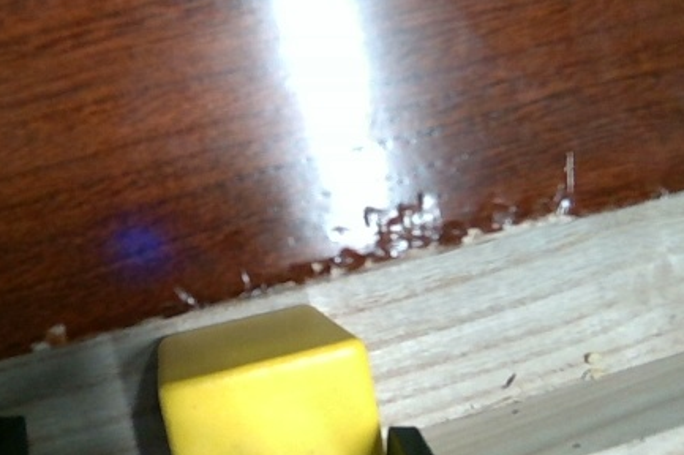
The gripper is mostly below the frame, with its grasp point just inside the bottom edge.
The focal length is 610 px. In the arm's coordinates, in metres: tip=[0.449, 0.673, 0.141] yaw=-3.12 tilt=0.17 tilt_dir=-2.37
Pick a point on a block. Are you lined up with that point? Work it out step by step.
Block: pixel (270, 441)
Spot straight below the gripper: (211, 436)
Offset right in the picture ≈ 0.013 m
Offset up in the picture ≈ 0.006 m
Picture right, in the arm's axes = (cos(yaw), sin(yaw)) = (cos(-3.12), sin(-3.12)) = (-1.000, -0.022)
Picture up, in the arm's axes = (-sin(yaw), cos(yaw)) = (0.022, -1.000)
Move = offset right * picture right + offset up * picture up = 0.013 * (-1.000, -0.022) + 0.006 * (0.022, -1.000) = (-0.013, -0.006) m
Goal = tip + move = (0.449, 0.673) + (-0.013, -0.006) = (0.436, 0.667) m
Distance to move = sqrt((-0.013)^2 + (-0.006)^2) = 0.014 m
Lined up (within 0.02 m)? 0.014 < 0.02, so yes
